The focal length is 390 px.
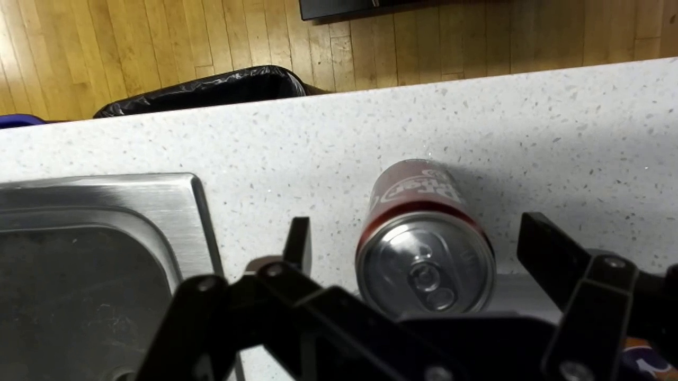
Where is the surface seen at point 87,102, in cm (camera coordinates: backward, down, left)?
(-128.0, -28.9, 83.5)

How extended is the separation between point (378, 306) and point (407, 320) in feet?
0.211

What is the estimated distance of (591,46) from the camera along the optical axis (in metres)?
0.984

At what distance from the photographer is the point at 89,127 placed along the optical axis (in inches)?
10.78

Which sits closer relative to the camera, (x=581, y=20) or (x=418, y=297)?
(x=418, y=297)

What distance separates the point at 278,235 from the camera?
0.275 m

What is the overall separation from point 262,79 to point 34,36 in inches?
43.18

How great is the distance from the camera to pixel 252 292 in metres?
0.114

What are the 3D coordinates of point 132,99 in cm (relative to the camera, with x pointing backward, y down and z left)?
(-67.4, -15.9, 36.3)

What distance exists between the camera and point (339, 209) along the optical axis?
0.264m

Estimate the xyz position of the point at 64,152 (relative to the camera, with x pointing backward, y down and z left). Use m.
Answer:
(-0.281, -0.028, 0.200)

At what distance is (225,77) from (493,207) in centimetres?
52.7

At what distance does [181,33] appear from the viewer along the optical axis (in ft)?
3.818

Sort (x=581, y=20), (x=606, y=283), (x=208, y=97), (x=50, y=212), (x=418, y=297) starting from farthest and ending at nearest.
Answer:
(x=581, y=20) > (x=208, y=97) > (x=50, y=212) > (x=418, y=297) > (x=606, y=283)

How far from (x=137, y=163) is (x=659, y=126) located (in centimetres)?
33.2

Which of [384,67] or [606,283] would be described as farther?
[384,67]

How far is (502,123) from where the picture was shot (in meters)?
0.235

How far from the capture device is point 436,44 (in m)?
1.050

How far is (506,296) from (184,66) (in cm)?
119.8

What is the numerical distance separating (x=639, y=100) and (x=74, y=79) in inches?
59.17

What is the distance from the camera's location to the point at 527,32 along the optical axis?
1.003 m

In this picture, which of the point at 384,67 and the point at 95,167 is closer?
the point at 95,167

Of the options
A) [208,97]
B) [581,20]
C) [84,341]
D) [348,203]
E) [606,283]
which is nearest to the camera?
[606,283]
